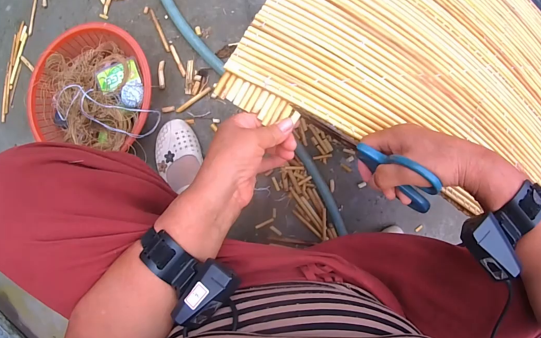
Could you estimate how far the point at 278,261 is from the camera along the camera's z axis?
0.329m

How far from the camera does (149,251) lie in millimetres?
266

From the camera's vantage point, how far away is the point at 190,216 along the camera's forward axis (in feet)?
0.901

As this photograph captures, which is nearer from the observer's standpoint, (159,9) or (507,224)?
(507,224)

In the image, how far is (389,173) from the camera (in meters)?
0.278

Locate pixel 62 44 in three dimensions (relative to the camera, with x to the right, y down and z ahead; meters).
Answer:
(-0.428, -0.262, 0.521)

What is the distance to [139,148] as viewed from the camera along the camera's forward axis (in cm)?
53.3

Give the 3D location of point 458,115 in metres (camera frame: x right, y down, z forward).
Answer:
(0.234, -0.069, 0.346)

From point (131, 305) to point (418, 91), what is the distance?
0.380m

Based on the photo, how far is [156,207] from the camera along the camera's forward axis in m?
0.341

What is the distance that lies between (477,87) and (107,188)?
1.491ft

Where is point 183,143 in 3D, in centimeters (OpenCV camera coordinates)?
(-16.3, -4.8, 58.1)

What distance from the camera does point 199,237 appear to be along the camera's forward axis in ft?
0.923

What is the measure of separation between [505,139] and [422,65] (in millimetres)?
165

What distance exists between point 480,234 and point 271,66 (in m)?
0.261

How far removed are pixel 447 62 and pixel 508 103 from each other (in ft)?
0.393

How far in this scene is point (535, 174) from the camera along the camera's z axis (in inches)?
14.36

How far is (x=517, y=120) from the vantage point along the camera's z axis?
0.354m

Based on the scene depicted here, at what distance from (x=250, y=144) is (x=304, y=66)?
108 millimetres

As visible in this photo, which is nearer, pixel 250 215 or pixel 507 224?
pixel 507 224
